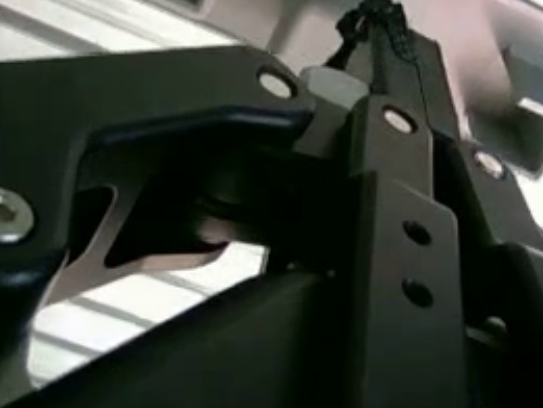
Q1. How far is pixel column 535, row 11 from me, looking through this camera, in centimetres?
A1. Estimated at 33.9 cm.

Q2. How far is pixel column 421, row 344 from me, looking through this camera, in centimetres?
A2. Estimated at 8.0 cm.

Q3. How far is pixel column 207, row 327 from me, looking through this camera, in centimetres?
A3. Estimated at 8.1 cm.

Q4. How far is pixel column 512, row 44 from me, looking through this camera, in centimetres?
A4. Estimated at 36.4 cm.

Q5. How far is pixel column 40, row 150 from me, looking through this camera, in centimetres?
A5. Estimated at 8.7 cm.

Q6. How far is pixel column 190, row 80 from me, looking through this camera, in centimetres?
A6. Estimated at 10.8 cm.

